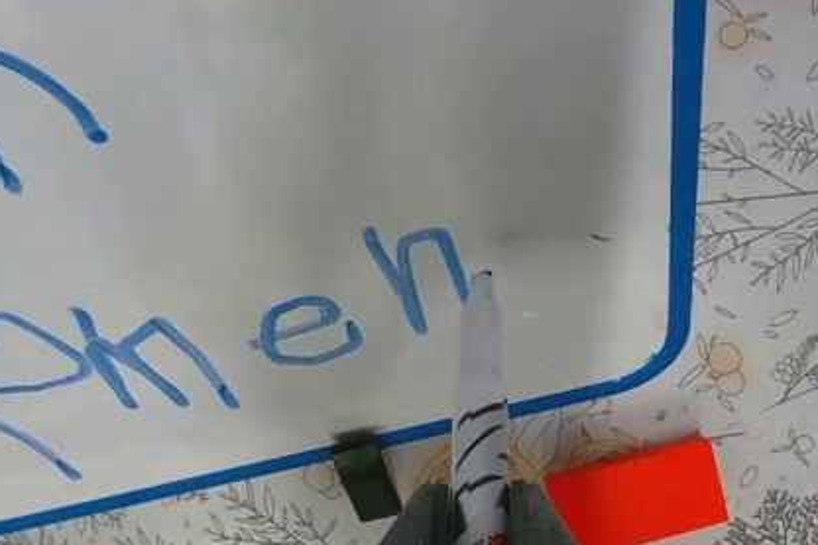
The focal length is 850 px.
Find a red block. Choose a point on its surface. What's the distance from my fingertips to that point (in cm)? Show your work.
Where the fingertips would meet: pixel (479, 504), depth ≈ 14.9 cm
Red block: pixel (634, 498), depth ≈ 25.0 cm
Forward = object depth − fingertip depth = 25.0 − 14.9 = 10.1 cm
Right of the fingertips ≈ 4.5 cm
Down from the fingertips ≈ 1.1 cm
Distance = √(forward² + right² + down²) = √(10.1² + 4.5² + 1.1²) = 11.1 cm
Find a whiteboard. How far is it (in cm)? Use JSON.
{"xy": [91, 174], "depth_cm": 15.7}
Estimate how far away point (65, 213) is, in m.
0.163
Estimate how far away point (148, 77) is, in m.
0.145
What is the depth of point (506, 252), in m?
0.191
